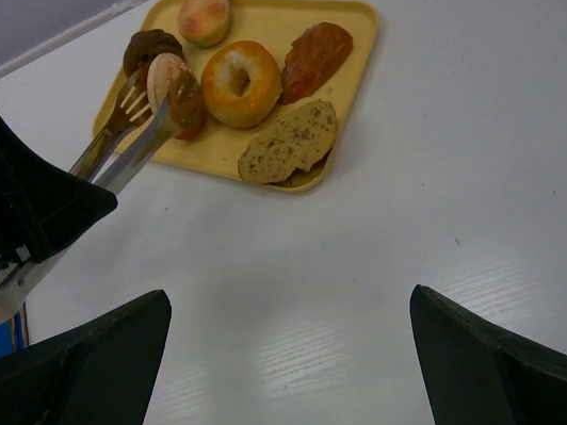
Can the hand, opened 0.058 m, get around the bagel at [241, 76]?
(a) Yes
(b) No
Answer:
(b)
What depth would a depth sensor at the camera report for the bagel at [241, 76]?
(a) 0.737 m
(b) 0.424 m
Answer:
(b)
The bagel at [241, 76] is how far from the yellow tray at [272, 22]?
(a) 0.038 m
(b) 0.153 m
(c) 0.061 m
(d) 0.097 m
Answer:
(d)
